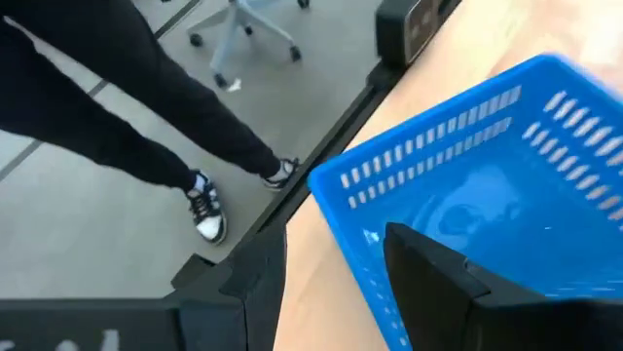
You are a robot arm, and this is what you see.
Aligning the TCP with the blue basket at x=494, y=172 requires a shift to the right.
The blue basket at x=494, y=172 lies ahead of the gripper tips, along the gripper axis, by 9.9 cm.
